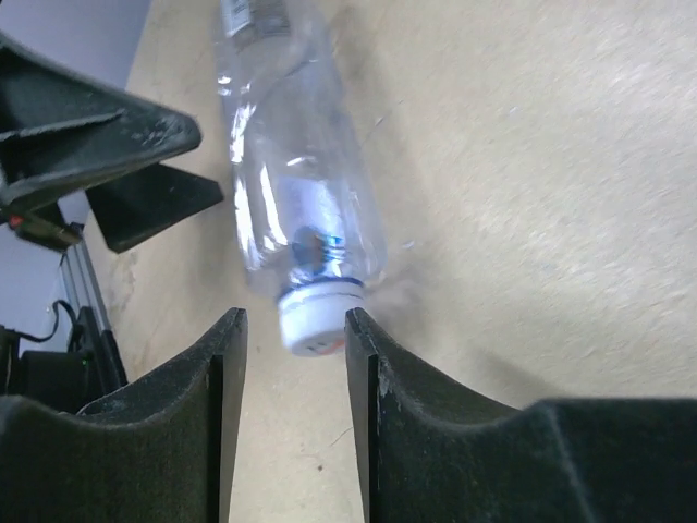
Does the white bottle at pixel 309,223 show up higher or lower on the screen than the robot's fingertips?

In the frame, the white bottle at pixel 309,223 appears higher than the robot's fingertips.

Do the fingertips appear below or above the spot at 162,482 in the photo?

In the photo, the fingertips are above the spot at 162,482.

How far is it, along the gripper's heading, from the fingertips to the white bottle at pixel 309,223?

Close to 0.037 metres.

